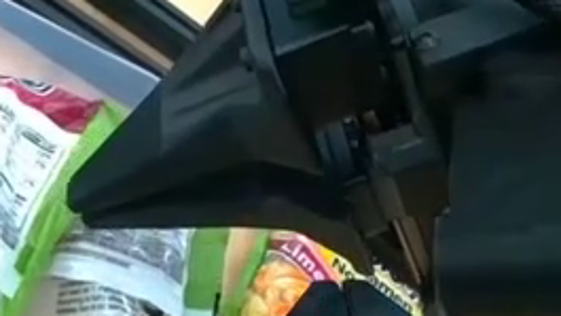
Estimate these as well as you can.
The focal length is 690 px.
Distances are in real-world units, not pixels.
1. What's the distance between the spot at (490, 213) and the spot at (47, 119)?
around 0.143 m
2. From where this photo was taken, how far away is the spot at (511, 264)?
around 0.118 m
3. Please report the distance between the lens and the spot at (490, 213).
around 0.126 m
